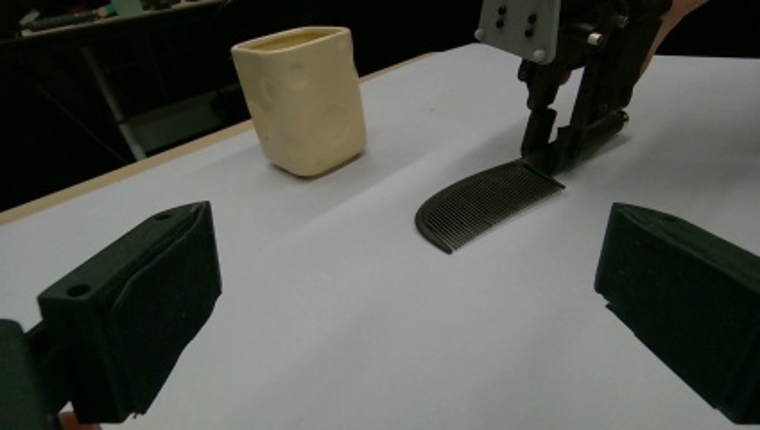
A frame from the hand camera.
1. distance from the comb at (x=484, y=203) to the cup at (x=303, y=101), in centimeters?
16.0
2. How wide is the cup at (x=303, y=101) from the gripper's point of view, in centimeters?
9.5
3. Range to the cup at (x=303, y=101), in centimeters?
30.6
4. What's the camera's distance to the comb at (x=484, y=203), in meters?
0.279
